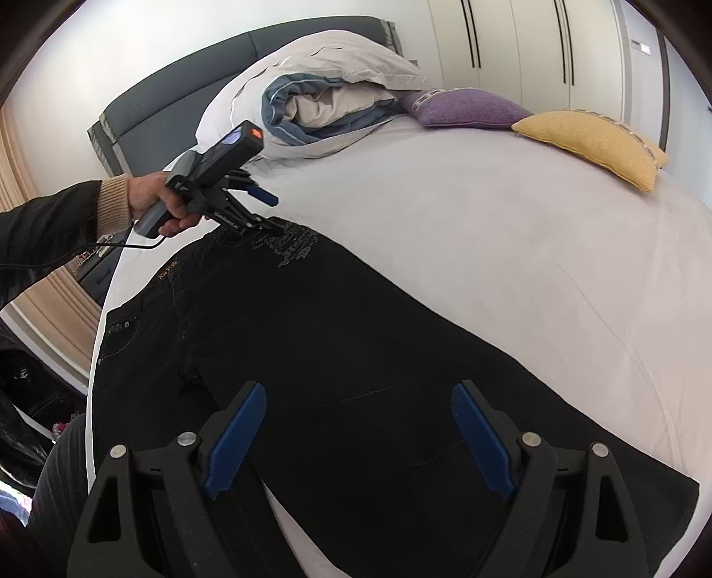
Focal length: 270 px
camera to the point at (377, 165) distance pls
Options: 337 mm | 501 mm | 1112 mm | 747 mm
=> 501 mm
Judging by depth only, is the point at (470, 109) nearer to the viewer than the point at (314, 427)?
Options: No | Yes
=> No
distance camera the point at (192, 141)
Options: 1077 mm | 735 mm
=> 1077 mm
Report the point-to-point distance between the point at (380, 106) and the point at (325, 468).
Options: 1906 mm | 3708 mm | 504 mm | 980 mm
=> 980 mm
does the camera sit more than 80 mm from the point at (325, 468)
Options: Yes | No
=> Yes
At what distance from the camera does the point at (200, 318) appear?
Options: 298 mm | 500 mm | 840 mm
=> 298 mm
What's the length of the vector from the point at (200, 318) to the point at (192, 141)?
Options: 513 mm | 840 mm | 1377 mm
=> 1377 mm
